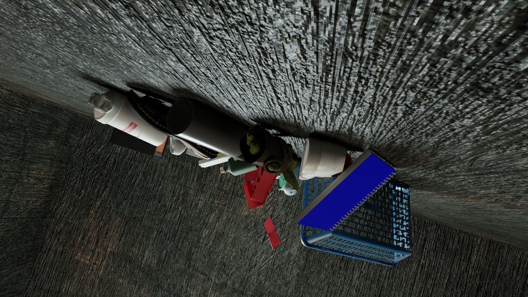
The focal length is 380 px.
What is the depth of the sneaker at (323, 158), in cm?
84.7
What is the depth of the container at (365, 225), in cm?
105.3
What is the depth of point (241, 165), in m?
1.32
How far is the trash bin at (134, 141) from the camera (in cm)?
124.8
